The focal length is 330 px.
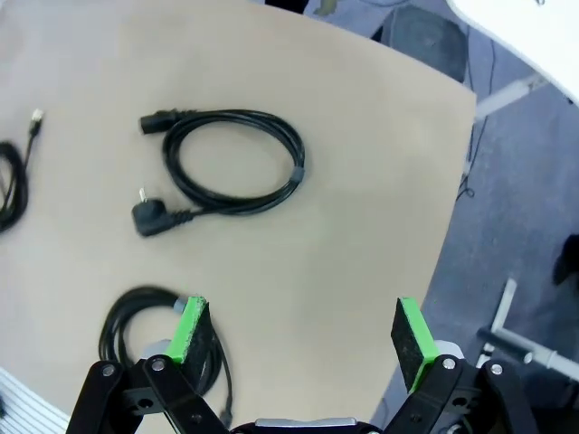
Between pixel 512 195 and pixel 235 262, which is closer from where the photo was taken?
pixel 235 262

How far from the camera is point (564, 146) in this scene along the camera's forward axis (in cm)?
129.4

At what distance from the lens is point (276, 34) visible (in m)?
0.343

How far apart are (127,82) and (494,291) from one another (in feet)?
5.131

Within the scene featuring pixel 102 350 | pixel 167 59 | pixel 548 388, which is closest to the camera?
pixel 102 350

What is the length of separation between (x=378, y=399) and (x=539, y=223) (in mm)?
1495

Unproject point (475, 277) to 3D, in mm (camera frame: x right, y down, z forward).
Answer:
(826, 236, 1285)

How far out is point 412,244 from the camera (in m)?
0.345

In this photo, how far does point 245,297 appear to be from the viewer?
0.337 metres

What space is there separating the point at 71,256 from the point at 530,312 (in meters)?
1.817

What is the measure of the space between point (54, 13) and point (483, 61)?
1707 mm

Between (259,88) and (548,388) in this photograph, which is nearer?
(259,88)

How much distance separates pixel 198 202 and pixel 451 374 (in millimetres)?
294

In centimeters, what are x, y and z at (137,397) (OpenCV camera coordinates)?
(-4.8, 5.4, 8.5)

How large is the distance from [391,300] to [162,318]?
0.254m

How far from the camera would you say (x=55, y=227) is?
329 mm

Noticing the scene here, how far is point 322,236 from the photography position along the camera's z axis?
1.119 feet

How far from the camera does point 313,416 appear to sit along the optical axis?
1.105ft

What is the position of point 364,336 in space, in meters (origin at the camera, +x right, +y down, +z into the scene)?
(0.082, 0.124, 0.341)

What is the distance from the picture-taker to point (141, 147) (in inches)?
13.18

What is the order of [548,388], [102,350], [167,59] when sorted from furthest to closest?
[548,388]
[167,59]
[102,350]

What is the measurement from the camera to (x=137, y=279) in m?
0.332
